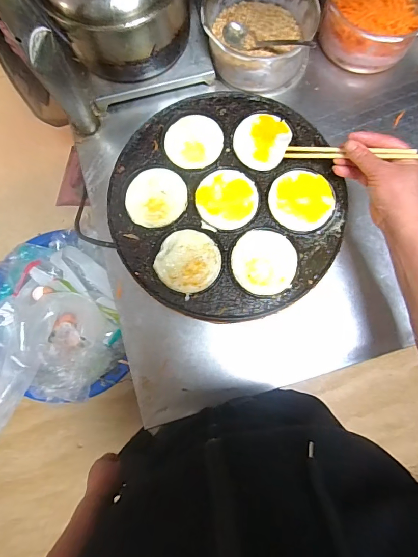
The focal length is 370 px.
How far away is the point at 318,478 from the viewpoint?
0.26 meters

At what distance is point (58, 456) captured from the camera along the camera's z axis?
1.33 m

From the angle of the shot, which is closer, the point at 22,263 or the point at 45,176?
the point at 22,263

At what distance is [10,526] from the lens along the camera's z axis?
1.31 meters

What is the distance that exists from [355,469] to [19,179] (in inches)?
60.12

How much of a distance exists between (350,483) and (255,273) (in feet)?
0.90

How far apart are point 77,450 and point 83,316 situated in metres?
0.65

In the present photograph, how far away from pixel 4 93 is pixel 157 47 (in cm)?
120.2

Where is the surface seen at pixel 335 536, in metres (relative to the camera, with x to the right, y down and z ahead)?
(0.073, 0.148, 0.218)

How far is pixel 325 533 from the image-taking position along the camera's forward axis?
0.22 m

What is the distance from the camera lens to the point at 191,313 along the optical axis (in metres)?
0.48

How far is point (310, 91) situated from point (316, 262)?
1.130 feet

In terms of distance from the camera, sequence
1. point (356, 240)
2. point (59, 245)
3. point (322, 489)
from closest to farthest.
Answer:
point (322, 489)
point (356, 240)
point (59, 245)

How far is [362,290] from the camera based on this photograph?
1.931ft

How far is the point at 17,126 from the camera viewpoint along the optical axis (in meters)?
1.42

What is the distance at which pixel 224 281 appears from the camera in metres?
0.48

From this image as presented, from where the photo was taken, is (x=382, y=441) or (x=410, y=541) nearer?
(x=410, y=541)

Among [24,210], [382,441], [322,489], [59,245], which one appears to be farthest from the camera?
[24,210]

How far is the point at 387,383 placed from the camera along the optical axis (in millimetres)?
1224

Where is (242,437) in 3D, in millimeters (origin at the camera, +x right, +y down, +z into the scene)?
(28, 133, 315)

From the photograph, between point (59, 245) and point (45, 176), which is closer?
point (59, 245)

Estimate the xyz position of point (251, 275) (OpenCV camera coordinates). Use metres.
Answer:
(0.056, -0.005, 0.480)

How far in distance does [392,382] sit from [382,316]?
0.77 metres
